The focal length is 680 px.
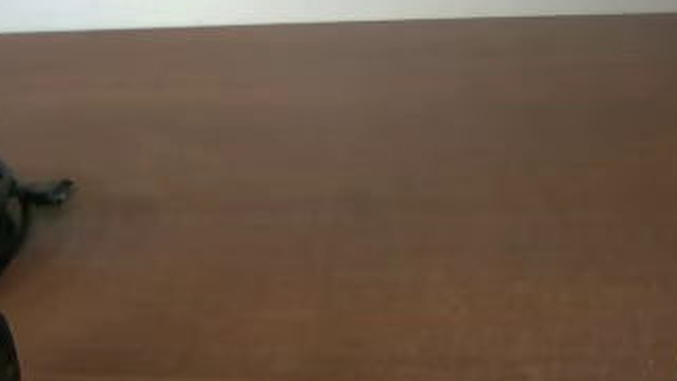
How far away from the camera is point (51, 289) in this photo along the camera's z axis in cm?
35.7

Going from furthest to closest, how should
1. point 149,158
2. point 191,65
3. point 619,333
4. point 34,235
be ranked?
point 191,65 → point 149,158 → point 34,235 → point 619,333

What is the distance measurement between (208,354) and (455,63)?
1.047 feet

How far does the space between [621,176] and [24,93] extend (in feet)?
1.45

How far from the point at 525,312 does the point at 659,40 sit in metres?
0.34

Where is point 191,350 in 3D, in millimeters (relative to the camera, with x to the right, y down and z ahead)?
(-66, 72, 320)

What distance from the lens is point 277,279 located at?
354 millimetres

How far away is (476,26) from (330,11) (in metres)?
0.13

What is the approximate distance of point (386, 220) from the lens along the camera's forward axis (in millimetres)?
386

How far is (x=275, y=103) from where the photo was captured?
500mm

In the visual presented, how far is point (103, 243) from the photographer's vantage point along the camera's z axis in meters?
0.38

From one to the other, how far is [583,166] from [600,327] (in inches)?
5.13

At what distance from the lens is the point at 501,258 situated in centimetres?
35.5

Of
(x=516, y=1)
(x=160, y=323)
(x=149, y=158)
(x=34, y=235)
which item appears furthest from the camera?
(x=516, y=1)

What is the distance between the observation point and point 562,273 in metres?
0.34

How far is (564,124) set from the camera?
0.46 metres

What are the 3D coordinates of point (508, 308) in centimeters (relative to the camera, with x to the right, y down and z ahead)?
(8.0, 5.5, 32.8)

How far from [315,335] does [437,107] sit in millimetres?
219

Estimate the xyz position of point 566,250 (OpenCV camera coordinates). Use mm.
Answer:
(119, 30, 357)

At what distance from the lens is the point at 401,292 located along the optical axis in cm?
34.0

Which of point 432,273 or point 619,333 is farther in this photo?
point 432,273

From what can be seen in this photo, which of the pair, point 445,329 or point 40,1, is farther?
point 40,1

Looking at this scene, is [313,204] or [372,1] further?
[372,1]
